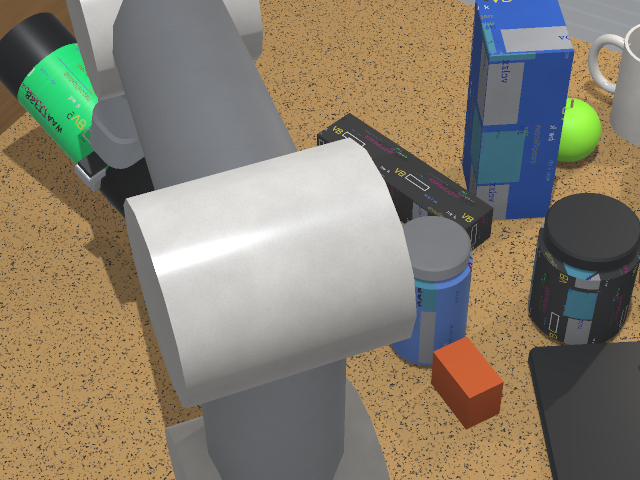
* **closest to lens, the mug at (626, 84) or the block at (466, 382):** the block
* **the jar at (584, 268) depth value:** 97.3 cm
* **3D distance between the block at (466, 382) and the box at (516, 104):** 24.3 cm
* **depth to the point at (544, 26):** 102.9 cm
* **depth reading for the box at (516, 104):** 104.4 cm
